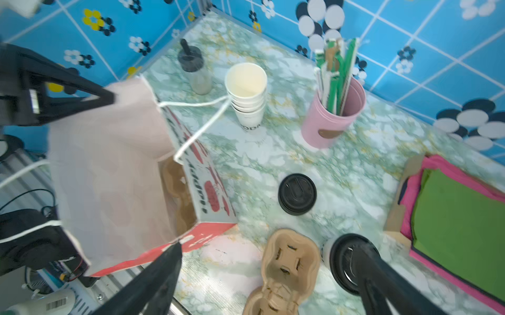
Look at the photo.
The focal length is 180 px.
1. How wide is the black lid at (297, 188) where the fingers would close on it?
8.6 cm
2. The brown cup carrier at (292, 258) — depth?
37.6 cm.
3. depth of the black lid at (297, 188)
40.2 cm or so.
